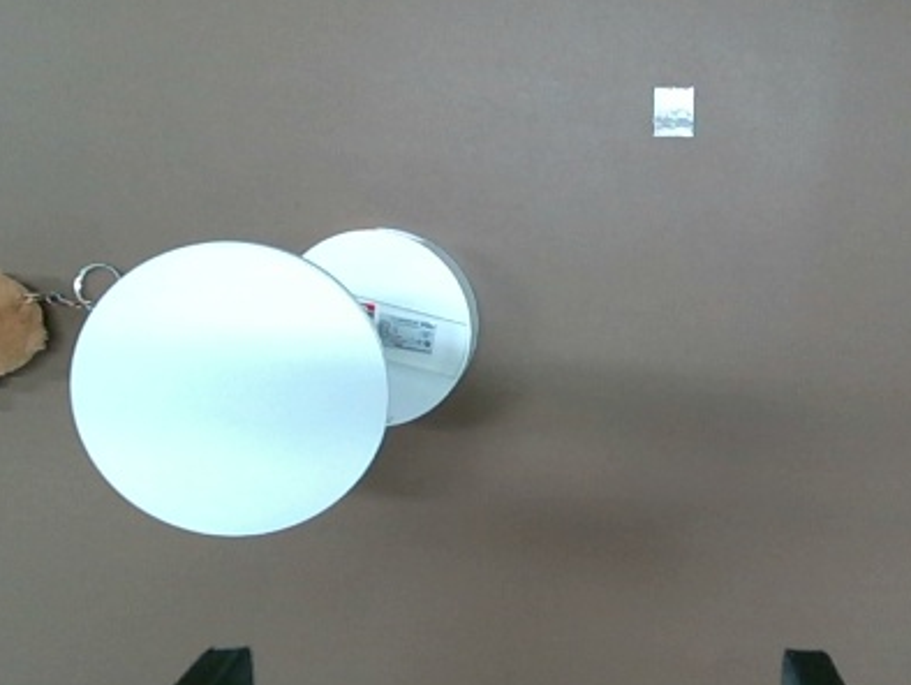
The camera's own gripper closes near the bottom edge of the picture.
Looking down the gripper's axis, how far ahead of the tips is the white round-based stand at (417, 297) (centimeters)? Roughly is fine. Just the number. 37
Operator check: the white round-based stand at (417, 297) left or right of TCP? left
